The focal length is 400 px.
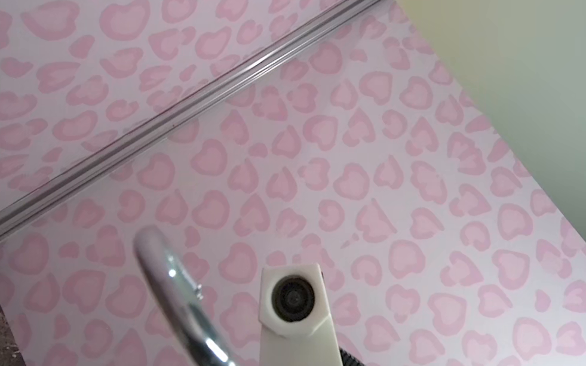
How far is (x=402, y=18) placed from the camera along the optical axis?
897mm

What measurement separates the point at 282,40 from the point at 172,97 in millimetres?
253

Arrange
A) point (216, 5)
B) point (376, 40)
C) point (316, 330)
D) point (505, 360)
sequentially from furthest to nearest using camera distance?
point (376, 40) > point (505, 360) > point (216, 5) > point (316, 330)

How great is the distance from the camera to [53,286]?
722 millimetres

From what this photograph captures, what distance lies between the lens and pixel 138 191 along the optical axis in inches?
30.38

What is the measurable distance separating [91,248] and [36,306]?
128 mm

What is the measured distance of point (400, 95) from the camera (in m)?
0.849

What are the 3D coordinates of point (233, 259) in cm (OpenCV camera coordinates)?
(-11.3, 13.3, 74.8)

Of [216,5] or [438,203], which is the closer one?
[216,5]

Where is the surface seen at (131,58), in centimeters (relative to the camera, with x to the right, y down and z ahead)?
(-25.1, -18.0, 62.0)

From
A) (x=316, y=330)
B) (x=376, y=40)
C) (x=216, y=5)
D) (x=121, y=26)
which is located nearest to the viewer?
(x=316, y=330)

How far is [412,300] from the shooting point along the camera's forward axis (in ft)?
2.440

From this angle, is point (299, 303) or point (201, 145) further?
point (201, 145)

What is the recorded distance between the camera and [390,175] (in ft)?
2.636

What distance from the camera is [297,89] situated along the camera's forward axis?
2.756 ft

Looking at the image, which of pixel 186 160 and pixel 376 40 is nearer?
pixel 186 160

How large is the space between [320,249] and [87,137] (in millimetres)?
458

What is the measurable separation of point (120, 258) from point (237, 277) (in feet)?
0.715

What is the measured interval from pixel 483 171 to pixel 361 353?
41.9 cm

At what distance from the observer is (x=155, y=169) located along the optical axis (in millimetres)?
784

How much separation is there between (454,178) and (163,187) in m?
0.578

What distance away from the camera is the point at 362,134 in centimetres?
82.3

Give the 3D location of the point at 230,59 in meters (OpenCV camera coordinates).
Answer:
(-0.122, -0.225, 0.782)
